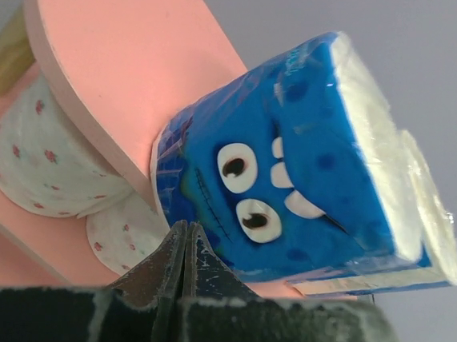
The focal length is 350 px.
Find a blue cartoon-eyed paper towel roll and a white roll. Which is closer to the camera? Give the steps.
Blue cartoon-eyed paper towel roll: pixel (278, 166), depth: about 13.7 cm
White roll: pixel (55, 176), depth: about 24.6 cm
Comparison: 13.7 < 24.6
Closer: blue cartoon-eyed paper towel roll
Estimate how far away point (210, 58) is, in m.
0.269
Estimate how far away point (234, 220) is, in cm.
15.5
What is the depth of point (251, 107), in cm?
14.4
